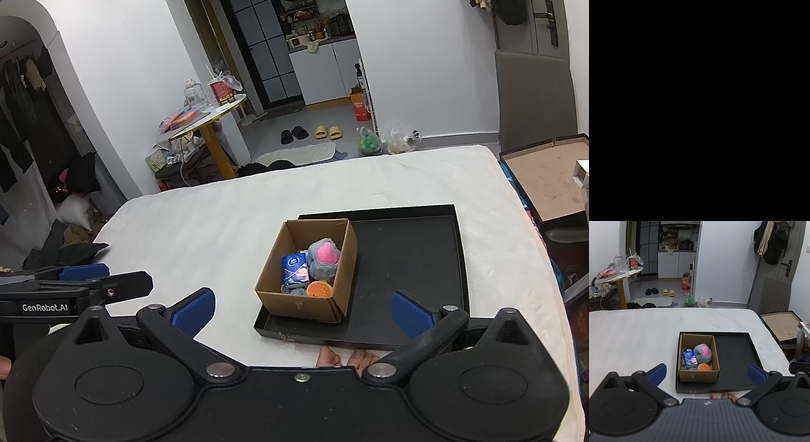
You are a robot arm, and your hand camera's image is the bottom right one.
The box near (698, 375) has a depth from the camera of 41.8 centimeters.
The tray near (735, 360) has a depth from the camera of 55.5 centimeters.
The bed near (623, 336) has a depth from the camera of 62.3 centimeters.
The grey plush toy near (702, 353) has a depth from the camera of 48.1 centimeters.
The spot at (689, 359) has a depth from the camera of 48.1 centimeters.
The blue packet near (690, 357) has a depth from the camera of 48.5 centimeters.
